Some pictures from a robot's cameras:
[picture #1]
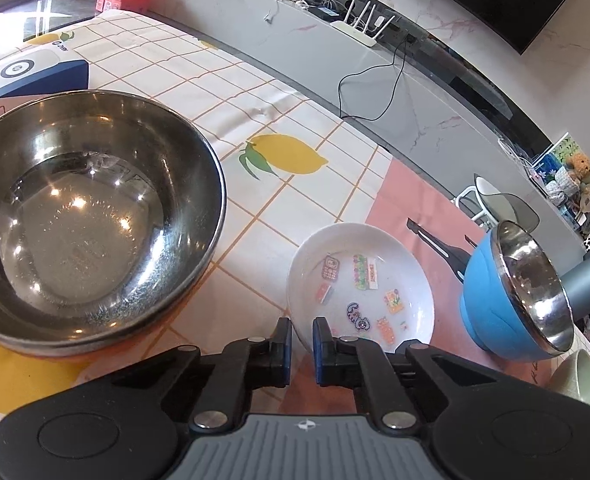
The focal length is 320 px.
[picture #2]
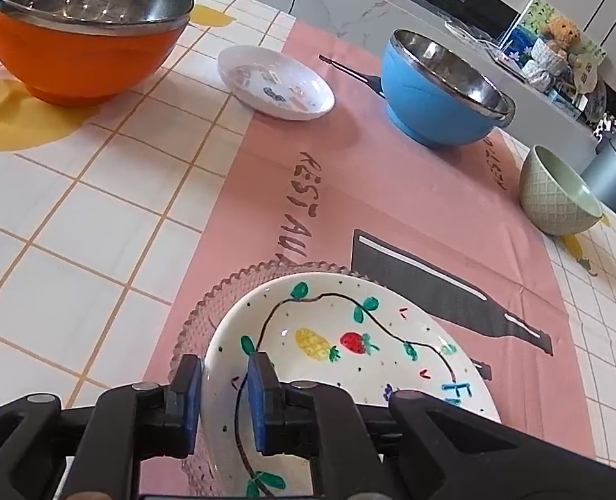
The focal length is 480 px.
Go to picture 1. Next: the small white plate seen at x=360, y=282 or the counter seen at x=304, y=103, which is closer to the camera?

Should be the small white plate.

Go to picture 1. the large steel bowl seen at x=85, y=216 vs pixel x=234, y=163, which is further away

The farther one is pixel x=234, y=163.

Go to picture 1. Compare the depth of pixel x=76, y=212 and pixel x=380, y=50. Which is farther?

Pixel x=380, y=50, I'd say.

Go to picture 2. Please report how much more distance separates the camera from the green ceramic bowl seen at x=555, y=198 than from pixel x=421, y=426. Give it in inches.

By about 11.7 inches.

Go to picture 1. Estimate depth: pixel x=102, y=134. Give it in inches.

Looks like 4.8 inches.

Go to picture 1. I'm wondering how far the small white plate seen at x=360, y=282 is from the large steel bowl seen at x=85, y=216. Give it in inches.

About 6.2 inches.

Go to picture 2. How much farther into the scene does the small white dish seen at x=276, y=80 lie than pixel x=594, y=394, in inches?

The small white dish seen at x=276, y=80 sits 2.5 inches further back.

